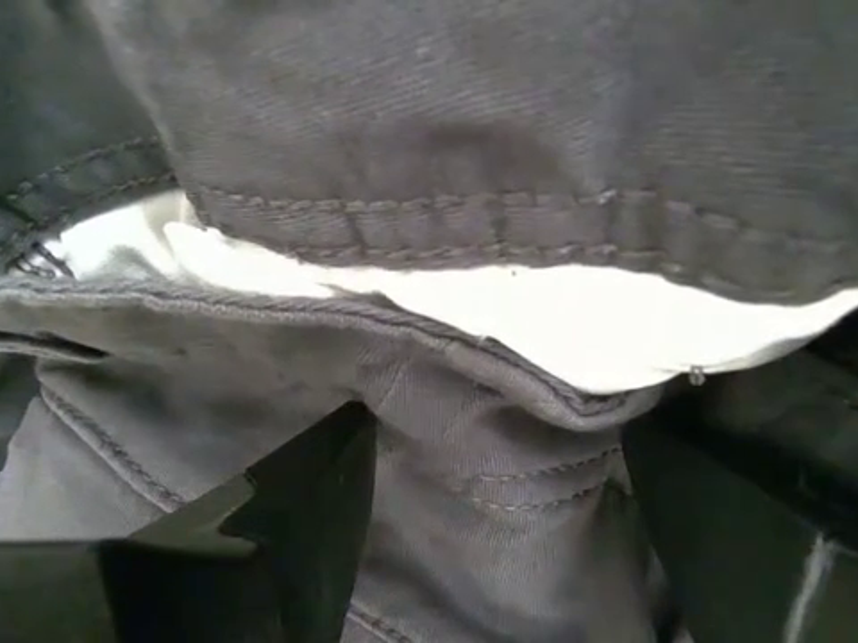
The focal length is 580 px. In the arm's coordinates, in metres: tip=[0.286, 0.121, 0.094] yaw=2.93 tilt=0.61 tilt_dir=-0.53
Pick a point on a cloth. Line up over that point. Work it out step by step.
Cloth: pixel (487, 474)
Where the gripper would land: (503, 422)
Gap right in the picture ≈ 0.005 m, ignoring height (the point only appears left of the landing spot because of the viewpoint)
Gap up in the picture ≈ -0.004 m
Picture right, in the arm's axes = (cos(yaw), sin(yaw)) = (cos(2.93), sin(2.93)) = (-0.978, 0.210)
Picture up, in the arm's axes = (-sin(yaw), cos(yaw)) = (-0.210, -0.978)
Move = gap right × picture right + gap up × picture up = 0.005 × (-0.978, 0.210) + (-0.004) × (-0.210, -0.978) = (-0.004, 0.005) m
New position = tip + move = (0.286, 0.121) + (-0.004, 0.005) = (0.282, 0.126) m
Length of the move = √((-0.004)² + 0.005²) = 0.006 m
Lined up to begin with (within 0.02 m)? 0.006 < 0.02, so yes
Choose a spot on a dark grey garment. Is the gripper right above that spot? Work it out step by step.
Dark grey garment: pixel (462, 161)
Where the gripper would land: (503, 422)
Gap right in the picture ≈ 0.016 m, ignoring height (the point only appears left of the landing spot because of the viewpoint)
Gap up in the picture ≈ 0.043 m
Picture right, in the arm's axes = (cos(yaw), sin(yaw)) = (cos(2.93), sin(2.93)) = (-0.978, 0.210)
Picture up, in the arm's axes = (-sin(yaw), cos(yaw)) = (-0.210, -0.978)
Move = gap right × picture right + gap up × picture up = 0.016 × (-0.978, 0.210) + 0.043 × (-0.210, -0.978) = (-0.025, -0.039) m
New position = tip + move = (0.286, 0.121) + (-0.025, -0.039) = (0.261, 0.082) m
Length of the move = √((-0.025)² + (-0.039)²) = 0.046 m
Lined up (within 0.02 m)? 0.046 ≥ 0.02, so no
